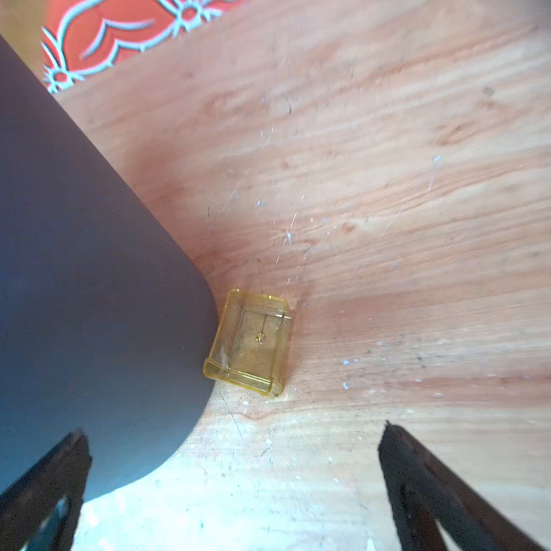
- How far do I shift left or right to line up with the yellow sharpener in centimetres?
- Right 0.9 centimetres.
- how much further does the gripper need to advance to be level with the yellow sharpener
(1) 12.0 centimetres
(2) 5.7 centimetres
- 1
